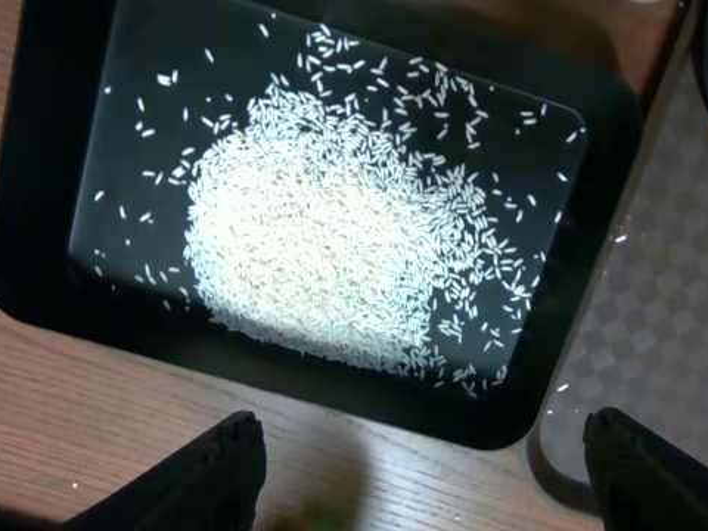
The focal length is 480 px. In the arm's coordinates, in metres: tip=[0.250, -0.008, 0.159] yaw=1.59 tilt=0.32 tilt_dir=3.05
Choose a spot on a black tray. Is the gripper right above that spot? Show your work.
Black tray: at (44, 288)
Going straight down, the gripper lands at: (407, 284)
Offset right in the image ≈ -0.185 m
Offset up in the image ≈ -0.001 m
Image right, in the arm's axes = (cos(yaw), sin(yaw)) = (cos(1.59), sin(1.59)) = (-0.019, 1.000)
Image up, in the arm's axes = (-sin(yaw), cos(yaw)) = (-1.000, -0.019)
Move = offset right * image right + offset up * image up = -0.185 * (-0.019, 1.000) + (-0.001) * (-1.000, -0.019) = (0.005, -0.185) m
Target = tip + move = (0.250, -0.008) + (0.005, -0.185) = (0.255, -0.193) m
Length of the move = sqrt(0.005^2 + (-0.185)^2) = 0.185 m
Lined up (within 0.02 m)? 0.185 >= 0.02, so no
